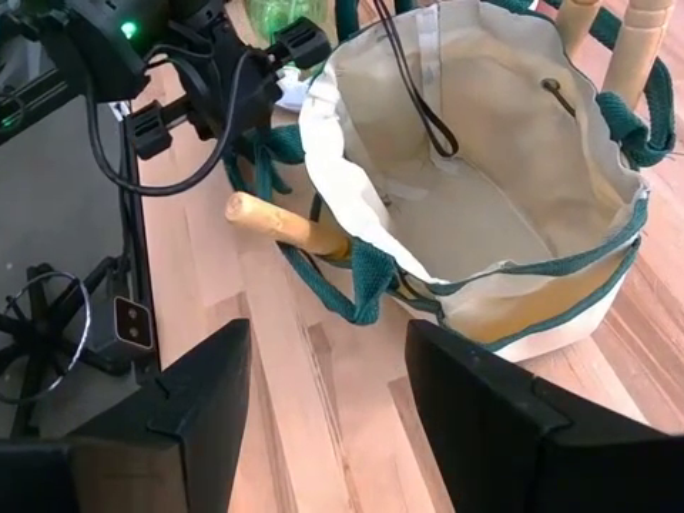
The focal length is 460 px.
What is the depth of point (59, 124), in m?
2.37
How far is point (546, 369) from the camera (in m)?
0.29
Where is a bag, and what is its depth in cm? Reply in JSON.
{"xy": [493, 228], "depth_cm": 34.5}
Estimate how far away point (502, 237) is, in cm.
33.8
